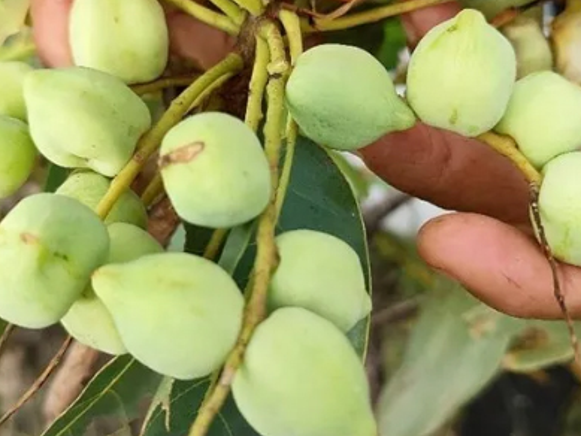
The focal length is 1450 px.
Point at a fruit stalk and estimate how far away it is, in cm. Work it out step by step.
Pixel: (166, 126)
Endpoints: (96, 211), (233, 53)
Span in pixels = sqrt((233 - 96)^2 + (211 - 53)^2) = 209 px
True span ≈ 3.6 cm
Distance = focal length * true span / span in pixels = 1450 * 3.6 / 209 = 25.0 cm
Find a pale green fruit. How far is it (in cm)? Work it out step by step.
Pixel: (174, 311)
Endpoints: (96, 272), (235, 342)
Span in pixels = sqrt((235 - 96)^2 + (342 - 272)^2) = 156 px
True span ≈ 2.3 cm
Distance = focal length * true span / span in pixels = 1450 * 2.3 / 156 = 21.4 cm
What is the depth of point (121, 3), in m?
0.270
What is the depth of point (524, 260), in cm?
26.7
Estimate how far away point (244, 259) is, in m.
0.252
